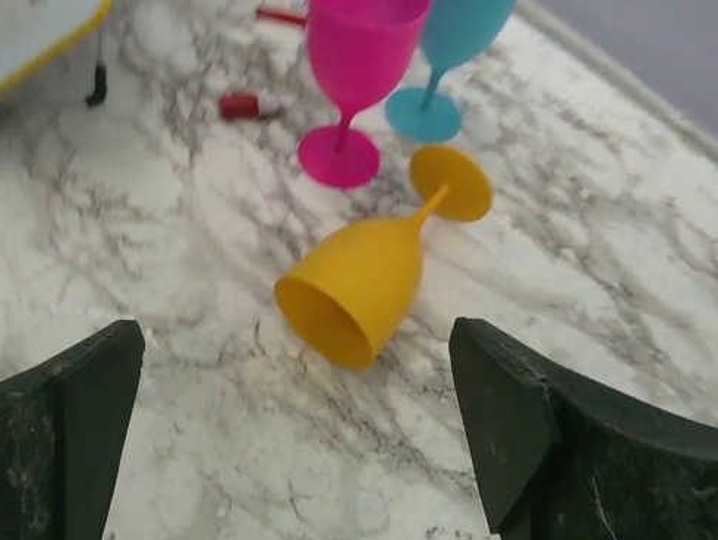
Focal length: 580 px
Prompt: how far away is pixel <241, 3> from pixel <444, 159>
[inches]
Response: 12.6

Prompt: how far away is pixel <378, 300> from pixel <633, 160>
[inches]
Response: 13.6

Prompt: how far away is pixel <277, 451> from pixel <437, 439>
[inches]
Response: 4.3

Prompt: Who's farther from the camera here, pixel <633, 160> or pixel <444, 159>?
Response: pixel <633, 160>

